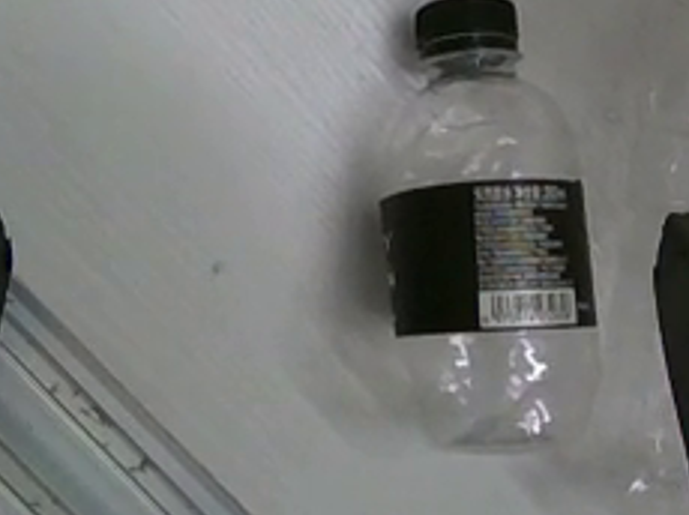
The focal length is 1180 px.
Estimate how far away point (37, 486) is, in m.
0.366
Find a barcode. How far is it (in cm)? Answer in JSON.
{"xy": [504, 309], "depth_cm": 32.4}
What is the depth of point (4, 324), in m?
0.362
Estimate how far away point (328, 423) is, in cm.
38.3
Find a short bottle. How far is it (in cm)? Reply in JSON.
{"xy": [486, 220], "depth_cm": 32.9}
